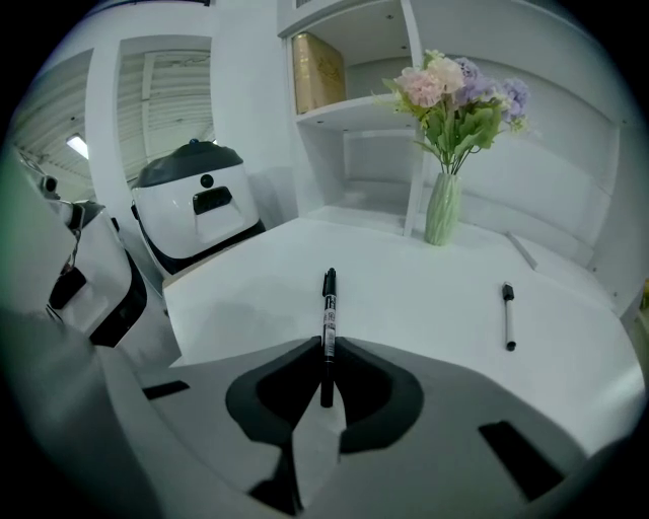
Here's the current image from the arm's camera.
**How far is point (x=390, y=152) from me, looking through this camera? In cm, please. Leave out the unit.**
40.8

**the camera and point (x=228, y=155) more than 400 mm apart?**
yes

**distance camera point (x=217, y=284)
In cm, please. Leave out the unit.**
20.5

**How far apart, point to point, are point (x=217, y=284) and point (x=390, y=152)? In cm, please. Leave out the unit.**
57.8

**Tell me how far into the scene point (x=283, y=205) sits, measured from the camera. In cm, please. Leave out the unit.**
84.3

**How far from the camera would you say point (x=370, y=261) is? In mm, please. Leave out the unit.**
229

